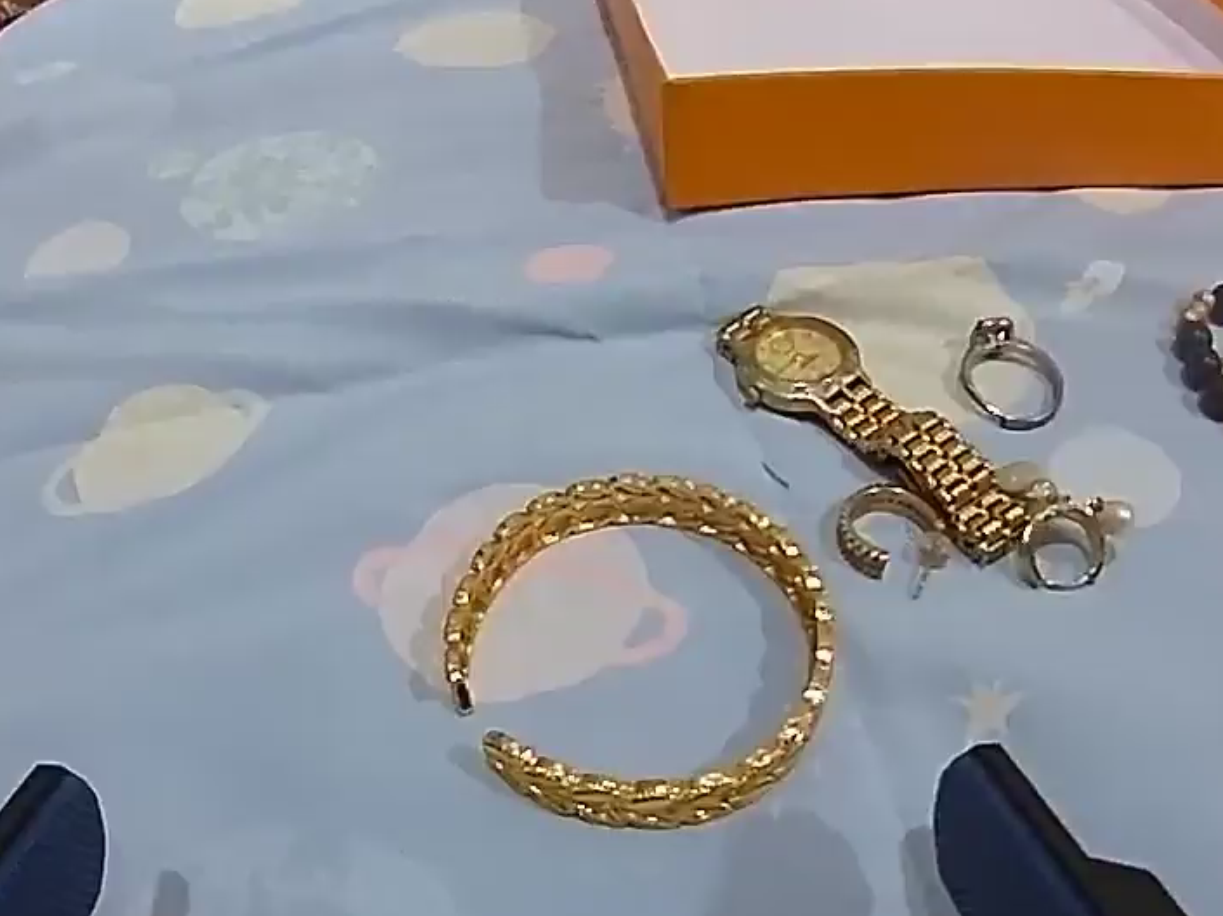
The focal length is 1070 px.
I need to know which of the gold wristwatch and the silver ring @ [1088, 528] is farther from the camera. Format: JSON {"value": "gold wristwatch"}
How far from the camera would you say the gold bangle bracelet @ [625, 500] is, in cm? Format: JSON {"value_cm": 17.5}
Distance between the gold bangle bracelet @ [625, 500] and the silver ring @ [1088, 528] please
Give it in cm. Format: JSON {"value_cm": 7.8}
